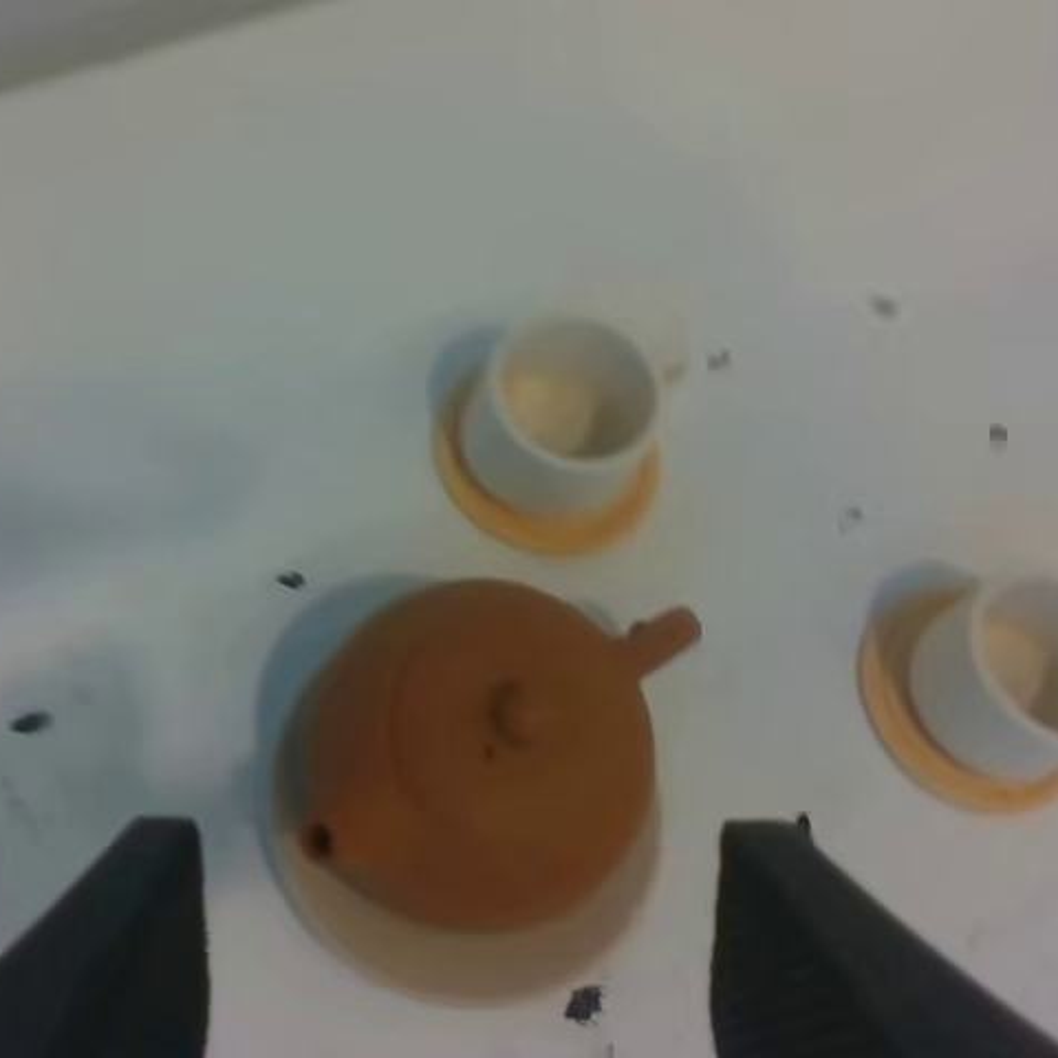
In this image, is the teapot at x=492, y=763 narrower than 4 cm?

no

